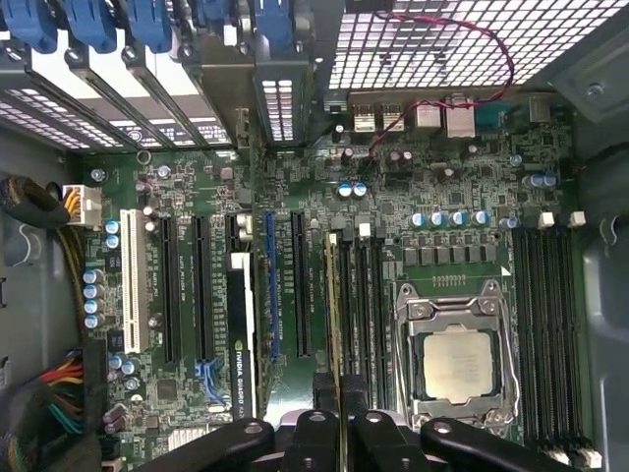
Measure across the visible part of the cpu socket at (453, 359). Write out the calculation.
Actual span ≈ 7.5 cm
Edge pixels: (397, 361), (512, 357)
Apparent span = √((512 - 397)² + (361 - 357)²) = 115 px
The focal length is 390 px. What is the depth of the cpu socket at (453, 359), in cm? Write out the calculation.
Depth = focal length × actual span / apparent span = 390 × 7.5 / 115 = 25.4 cm
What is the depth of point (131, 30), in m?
0.14
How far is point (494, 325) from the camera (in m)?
0.24
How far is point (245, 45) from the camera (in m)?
0.14
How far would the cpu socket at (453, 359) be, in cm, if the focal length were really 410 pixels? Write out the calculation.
Depth = focal length × actual span / apparent span = 410 × 7.5 / 115 = 26.7 cm
